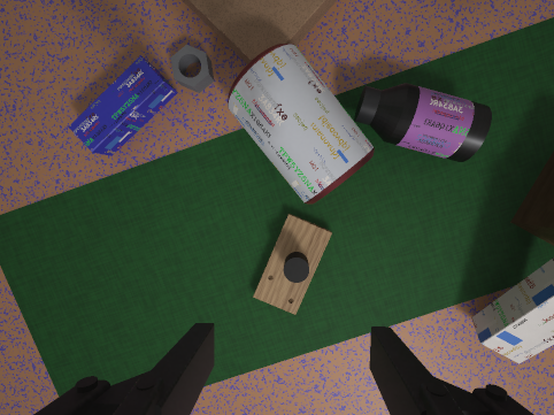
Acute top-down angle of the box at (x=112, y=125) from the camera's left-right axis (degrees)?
42
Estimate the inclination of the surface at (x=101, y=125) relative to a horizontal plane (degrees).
0
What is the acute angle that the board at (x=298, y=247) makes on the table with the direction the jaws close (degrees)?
68
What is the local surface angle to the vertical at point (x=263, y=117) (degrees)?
55
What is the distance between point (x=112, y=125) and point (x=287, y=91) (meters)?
0.16
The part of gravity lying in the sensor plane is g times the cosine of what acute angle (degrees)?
85
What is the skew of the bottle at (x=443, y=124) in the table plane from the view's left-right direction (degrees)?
15
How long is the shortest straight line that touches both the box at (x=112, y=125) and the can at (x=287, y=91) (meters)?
0.06
